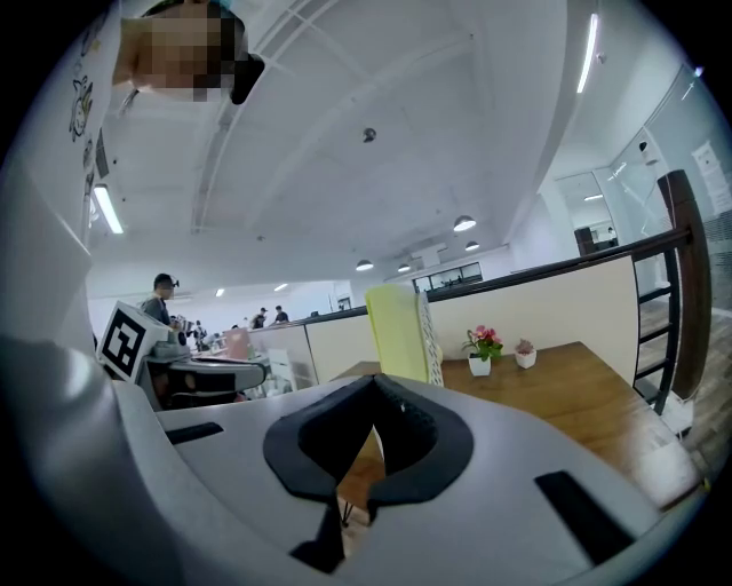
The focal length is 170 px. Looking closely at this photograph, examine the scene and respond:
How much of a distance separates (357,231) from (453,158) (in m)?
3.038

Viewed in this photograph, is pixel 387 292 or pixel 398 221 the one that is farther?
pixel 398 221

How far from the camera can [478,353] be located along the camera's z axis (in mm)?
506

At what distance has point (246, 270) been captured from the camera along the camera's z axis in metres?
4.123

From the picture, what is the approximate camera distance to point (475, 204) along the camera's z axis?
4.080m

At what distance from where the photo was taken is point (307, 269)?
5383 mm

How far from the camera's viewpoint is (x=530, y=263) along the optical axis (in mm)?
3333

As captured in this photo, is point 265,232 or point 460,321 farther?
point 265,232

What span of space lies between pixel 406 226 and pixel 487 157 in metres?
2.799

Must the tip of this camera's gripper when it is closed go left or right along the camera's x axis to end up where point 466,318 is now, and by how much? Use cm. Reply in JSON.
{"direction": "right", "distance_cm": 36.5}

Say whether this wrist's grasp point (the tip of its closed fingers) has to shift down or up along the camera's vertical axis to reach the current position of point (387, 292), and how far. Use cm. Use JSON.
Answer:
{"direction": "up", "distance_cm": 5.4}

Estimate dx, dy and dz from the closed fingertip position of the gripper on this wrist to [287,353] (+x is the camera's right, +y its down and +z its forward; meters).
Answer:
(-0.623, 0.384, 1.038)

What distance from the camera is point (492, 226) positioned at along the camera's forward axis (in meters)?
4.560

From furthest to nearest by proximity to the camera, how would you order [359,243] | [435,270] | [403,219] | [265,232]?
[435,270] → [359,243] → [403,219] → [265,232]

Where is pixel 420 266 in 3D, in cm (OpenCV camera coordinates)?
(180.5, -105.8, 657.2)

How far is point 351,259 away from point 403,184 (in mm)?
3095

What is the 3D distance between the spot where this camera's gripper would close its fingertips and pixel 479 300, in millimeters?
631

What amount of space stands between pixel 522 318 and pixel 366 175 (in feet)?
11.244

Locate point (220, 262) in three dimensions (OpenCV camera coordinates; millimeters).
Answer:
(-3865, -767, 3458)

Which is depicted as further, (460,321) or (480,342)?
(460,321)

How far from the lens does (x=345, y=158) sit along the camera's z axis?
97.24 inches

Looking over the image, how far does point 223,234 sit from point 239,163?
1790mm

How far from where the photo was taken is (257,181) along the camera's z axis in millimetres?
2429

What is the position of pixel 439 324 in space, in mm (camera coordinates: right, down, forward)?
(271, 129, 682)

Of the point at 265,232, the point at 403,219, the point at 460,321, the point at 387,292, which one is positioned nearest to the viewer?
the point at 387,292

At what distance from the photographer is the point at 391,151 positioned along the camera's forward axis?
2.457 metres

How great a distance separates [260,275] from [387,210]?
158.04 inches
